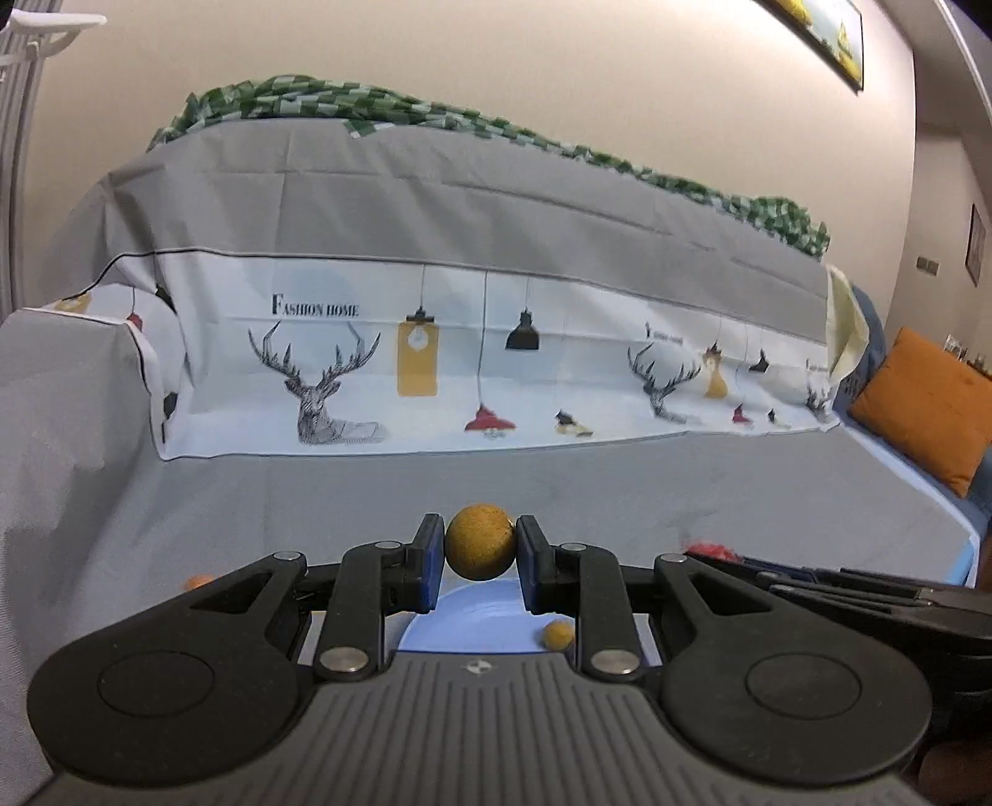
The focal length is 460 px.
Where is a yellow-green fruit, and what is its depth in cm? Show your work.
Location: (480, 541)
Endpoints: (480, 503), (480, 580)
Size in the image = 580 − 503 = 77 px
Physical size ≈ 2.5 cm
Distance from the camera = focal length × physical size ÷ size in the image = 460 × 2.5 ÷ 77 = 14.9 cm
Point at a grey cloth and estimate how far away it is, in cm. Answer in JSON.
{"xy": [284, 188], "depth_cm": 55.3}
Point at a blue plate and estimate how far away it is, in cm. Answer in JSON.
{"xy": [483, 617], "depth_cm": 36.0}
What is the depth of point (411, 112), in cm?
64.0
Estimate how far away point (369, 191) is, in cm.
59.8
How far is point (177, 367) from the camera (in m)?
0.502
